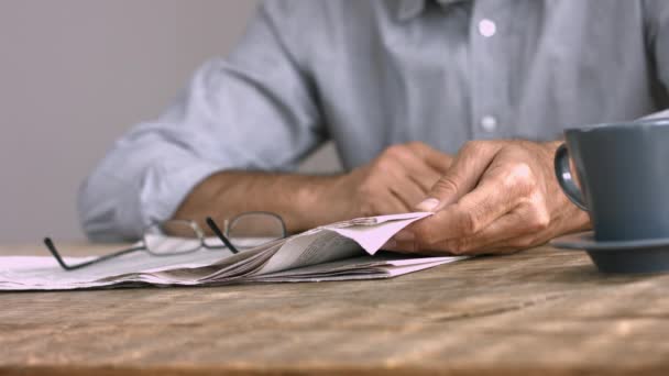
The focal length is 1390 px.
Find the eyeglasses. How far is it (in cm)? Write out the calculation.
Position in the image: (194, 238)
Edge pixels: (53, 255), (284, 224)
Span in pixels = √((284 - 53)² + (255 - 224)²) = 233 px
Actual span ≈ 19.6 cm
Distance from the camera = focal length · actual span / span in pixels = 1390 · 19.6 / 233 = 116.9 cm
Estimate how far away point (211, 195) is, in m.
1.341
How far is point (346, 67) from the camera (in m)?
1.511
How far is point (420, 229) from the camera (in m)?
0.894
